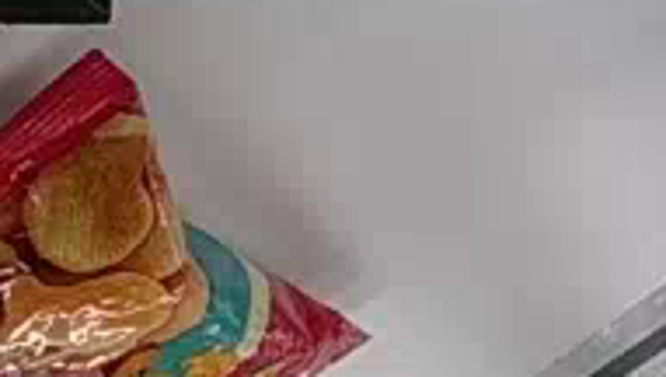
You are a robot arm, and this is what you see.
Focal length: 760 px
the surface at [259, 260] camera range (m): 0.348
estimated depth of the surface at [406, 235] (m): 0.386
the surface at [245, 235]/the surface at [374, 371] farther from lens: surface at [374, 371]
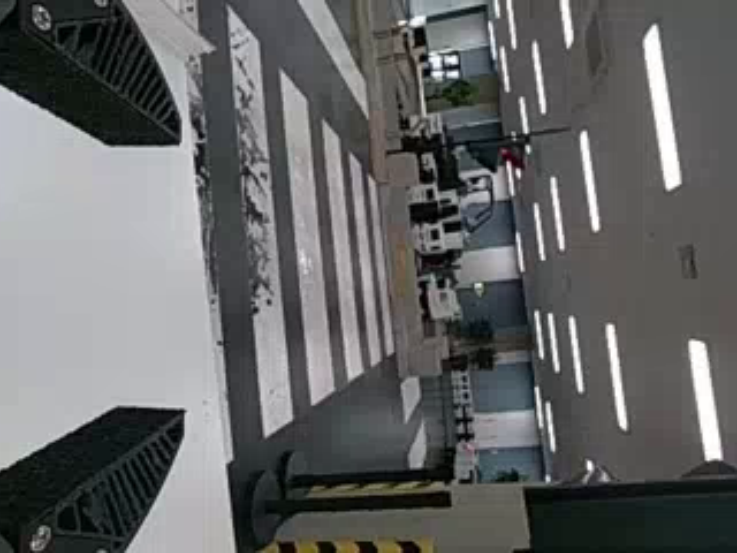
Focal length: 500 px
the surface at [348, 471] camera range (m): 3.855
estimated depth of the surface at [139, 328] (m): 0.508
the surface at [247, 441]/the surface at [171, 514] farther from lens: surface at [247, 441]
